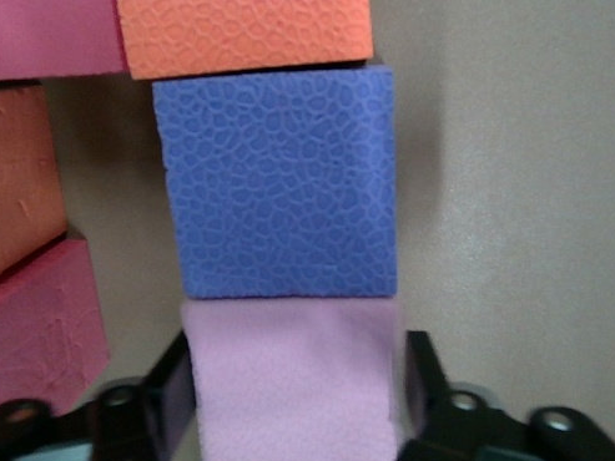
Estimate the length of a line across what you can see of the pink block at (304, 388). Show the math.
Real span ≈ 5.9 cm
Edges: (195, 388), (402, 388)
Span in the image = 402 - 195 = 207 px
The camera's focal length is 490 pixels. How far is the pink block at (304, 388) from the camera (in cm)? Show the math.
Depth = focal length · real span / span in the image = 490 · 5.9 / 207 = 14.0 cm
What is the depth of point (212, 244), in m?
0.127
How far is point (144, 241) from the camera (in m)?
0.195
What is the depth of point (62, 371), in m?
0.181
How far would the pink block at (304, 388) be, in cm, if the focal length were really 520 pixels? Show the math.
Depth = focal length · real span / span in the image = 520 · 5.9 / 207 = 14.8 cm
